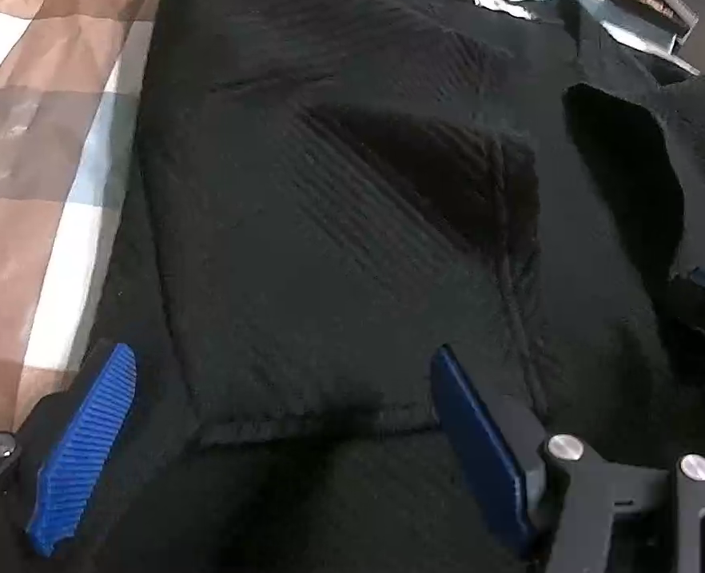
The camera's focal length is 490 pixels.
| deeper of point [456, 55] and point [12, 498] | Point [456, 55] |
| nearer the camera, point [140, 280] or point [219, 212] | Point [140, 280] |
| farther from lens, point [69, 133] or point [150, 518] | Point [69, 133] |
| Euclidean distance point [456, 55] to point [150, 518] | 27 cm |
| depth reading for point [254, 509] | 13 cm |
